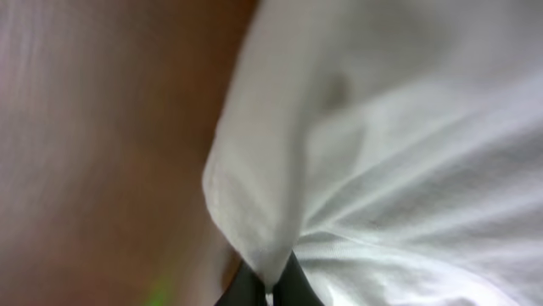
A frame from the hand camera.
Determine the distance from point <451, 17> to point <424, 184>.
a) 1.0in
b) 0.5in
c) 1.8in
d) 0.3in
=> c) 1.8in
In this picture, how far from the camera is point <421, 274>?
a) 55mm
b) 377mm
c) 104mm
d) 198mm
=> c) 104mm
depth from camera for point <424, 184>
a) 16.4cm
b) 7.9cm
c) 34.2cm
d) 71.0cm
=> b) 7.9cm
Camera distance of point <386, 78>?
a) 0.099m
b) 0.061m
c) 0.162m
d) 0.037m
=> b) 0.061m
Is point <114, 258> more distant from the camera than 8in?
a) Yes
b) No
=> b) No
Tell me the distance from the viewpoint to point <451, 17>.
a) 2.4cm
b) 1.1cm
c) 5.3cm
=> c) 5.3cm
